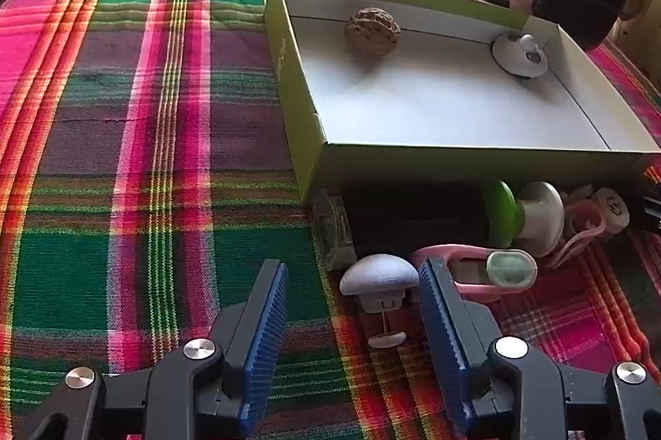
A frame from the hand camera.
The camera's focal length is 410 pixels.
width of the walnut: 28 mm
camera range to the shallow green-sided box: 225 mm
